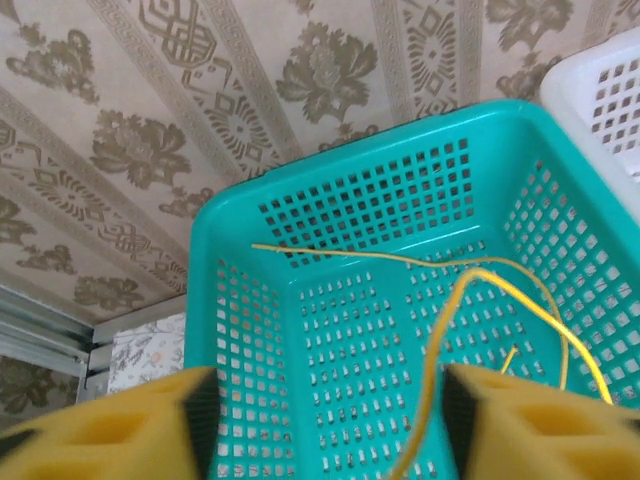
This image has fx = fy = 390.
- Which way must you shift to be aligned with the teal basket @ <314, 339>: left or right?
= left
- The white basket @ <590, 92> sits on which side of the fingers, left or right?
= right
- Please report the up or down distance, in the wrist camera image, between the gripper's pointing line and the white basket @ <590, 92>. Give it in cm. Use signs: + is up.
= 4.6
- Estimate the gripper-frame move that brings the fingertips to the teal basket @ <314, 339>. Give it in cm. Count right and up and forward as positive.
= -1.0, -14.6, 19.0
